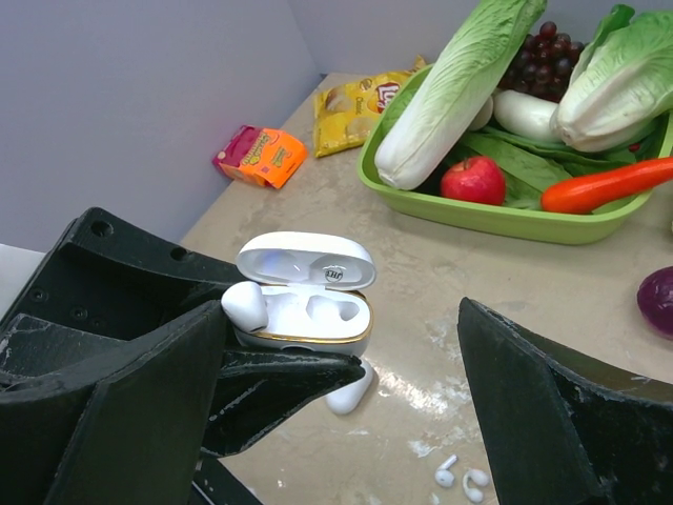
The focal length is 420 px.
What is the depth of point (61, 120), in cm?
59.1
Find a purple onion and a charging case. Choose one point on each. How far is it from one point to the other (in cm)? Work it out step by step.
Purple onion: pixel (655, 291), depth ≈ 38.5 cm
Charging case: pixel (309, 274), depth ≈ 16.2 cm
Gap in the image plane ≈ 30.8 cm
Depth gap = 38.5 - 16.2 = 22.3 cm
Straight-line distance = sqrt(gap in the image plane^2 + depth gap^2) = sqrt(30.8^2 + 22.3^2) = 38.0 cm
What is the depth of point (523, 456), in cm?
9.4
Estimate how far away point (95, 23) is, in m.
0.585
